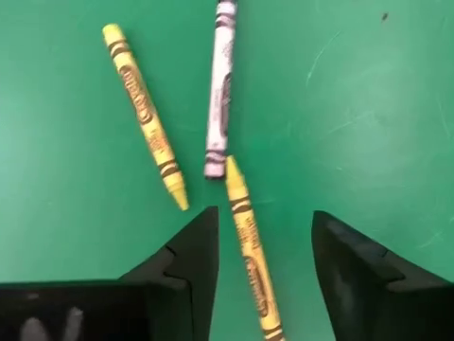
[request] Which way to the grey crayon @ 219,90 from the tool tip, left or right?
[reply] Left.
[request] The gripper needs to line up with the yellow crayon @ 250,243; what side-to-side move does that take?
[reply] Left 0.006 meters.
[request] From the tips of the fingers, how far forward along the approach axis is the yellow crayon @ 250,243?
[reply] About 0.018 meters.
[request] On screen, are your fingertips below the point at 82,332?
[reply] No.
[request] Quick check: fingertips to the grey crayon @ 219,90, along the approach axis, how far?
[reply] About 0.044 meters.
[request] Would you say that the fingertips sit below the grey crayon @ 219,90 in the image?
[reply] Yes.
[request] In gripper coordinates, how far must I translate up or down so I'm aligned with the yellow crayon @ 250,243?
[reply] Down 0.021 meters.
